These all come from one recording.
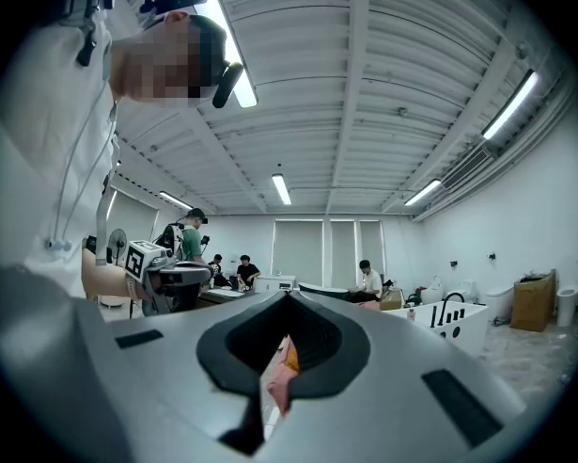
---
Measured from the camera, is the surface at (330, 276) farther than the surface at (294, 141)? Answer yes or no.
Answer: yes
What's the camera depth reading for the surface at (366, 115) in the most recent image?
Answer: Somewhere near 138 cm.
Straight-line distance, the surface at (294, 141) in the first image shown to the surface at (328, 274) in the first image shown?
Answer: About 358 cm apart.
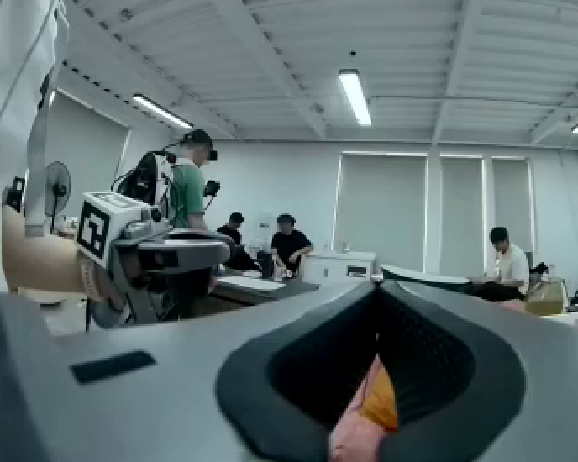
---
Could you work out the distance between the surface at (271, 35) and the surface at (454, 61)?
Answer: Best guess: 187 cm.
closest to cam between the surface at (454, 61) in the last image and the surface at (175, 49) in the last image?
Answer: I'd say the surface at (454, 61) in the last image.
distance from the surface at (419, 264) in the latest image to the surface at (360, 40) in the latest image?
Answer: Somewhere around 346 cm.
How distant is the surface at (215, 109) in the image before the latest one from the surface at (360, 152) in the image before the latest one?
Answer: Around 232 cm.
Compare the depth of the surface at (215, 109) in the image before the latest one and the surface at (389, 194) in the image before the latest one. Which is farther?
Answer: the surface at (389, 194) in the image before the latest one
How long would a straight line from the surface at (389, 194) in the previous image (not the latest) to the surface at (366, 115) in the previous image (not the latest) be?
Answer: They're about 255 cm apart.
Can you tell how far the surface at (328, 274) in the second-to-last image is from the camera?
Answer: It's about 407 cm away.
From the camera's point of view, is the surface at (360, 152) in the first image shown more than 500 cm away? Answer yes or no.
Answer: no
